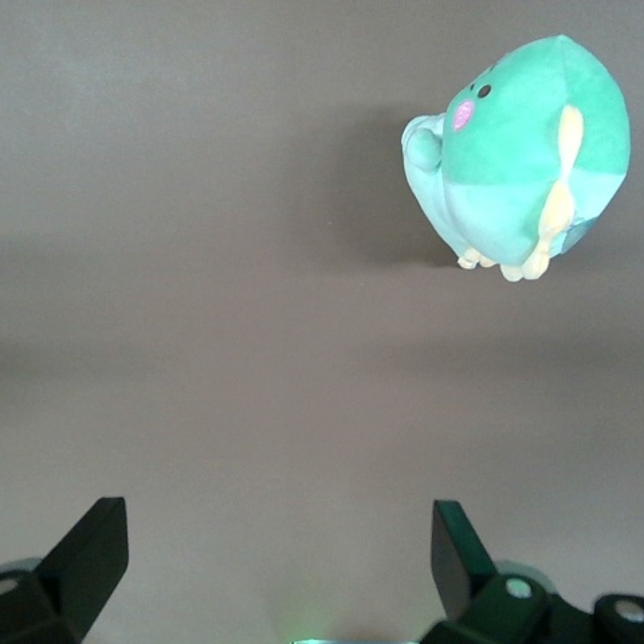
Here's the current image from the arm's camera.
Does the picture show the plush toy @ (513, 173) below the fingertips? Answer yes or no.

No.

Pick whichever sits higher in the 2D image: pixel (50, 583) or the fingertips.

The fingertips.

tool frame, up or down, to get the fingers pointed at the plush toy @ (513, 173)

Up.

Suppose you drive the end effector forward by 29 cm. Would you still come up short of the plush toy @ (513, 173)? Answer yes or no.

No.

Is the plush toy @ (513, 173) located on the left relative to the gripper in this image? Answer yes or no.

No.

